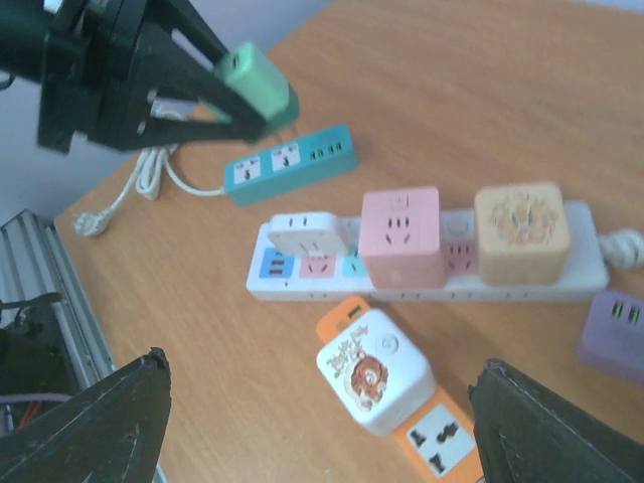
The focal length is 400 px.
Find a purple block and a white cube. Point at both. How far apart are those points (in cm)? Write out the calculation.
Purple block: pixel (616, 332), depth ≈ 26.3 cm
White cube: pixel (373, 370), depth ≈ 24.0 cm
Gap in the image plane ≈ 16.8 cm
Depth gap = 26.3 - 24.0 = 2.3 cm
Distance = sqrt(gap in the image plane^2 + depth gap^2) = sqrt(16.8^2 + 2.3^2) = 17.0 cm
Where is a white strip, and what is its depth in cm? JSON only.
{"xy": [503, 293], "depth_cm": 30.9}
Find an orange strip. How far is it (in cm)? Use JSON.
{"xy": [433, 435], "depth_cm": 26.5}
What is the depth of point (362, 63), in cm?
55.9
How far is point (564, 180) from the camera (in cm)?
36.7
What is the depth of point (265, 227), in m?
0.412
